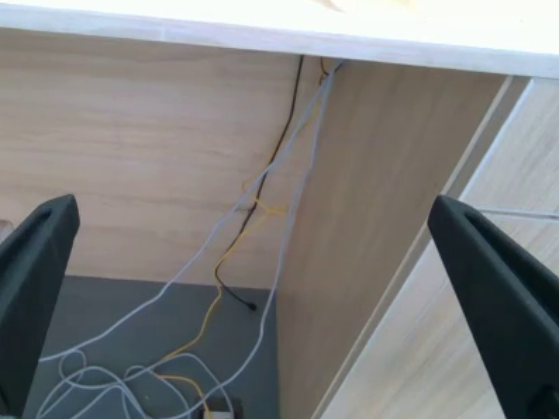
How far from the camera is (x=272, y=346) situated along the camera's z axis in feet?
4.041

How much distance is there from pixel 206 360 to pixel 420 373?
0.672 meters

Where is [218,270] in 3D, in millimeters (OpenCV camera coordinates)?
(-169, 171, 1287)

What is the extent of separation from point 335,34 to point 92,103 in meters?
0.771

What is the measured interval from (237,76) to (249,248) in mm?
482

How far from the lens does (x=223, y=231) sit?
117.8 centimetres

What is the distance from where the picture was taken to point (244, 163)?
1.032 metres

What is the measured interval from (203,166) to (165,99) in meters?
0.181

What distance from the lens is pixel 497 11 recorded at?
1.159ft

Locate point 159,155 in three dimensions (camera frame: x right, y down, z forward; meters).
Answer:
(-0.263, -0.119, 1.009)

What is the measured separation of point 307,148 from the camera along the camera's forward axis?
1000 mm

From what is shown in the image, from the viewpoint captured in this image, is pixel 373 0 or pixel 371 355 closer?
pixel 373 0

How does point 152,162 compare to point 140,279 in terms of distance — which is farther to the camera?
point 140,279

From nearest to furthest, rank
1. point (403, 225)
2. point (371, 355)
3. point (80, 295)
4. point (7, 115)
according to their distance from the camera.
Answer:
1. point (403, 225)
2. point (371, 355)
3. point (7, 115)
4. point (80, 295)

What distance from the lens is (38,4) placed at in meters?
0.223

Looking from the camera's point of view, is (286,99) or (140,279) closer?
(286,99)

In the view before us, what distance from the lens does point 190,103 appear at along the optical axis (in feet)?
3.037

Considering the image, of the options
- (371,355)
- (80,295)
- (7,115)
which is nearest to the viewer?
(371,355)

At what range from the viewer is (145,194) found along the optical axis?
1.089 m

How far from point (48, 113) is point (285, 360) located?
770mm

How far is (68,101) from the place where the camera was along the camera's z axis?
0.909 m

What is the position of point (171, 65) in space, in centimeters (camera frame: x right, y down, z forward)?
(-20.3, -27.0, 86.8)

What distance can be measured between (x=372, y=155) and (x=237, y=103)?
0.361 metres
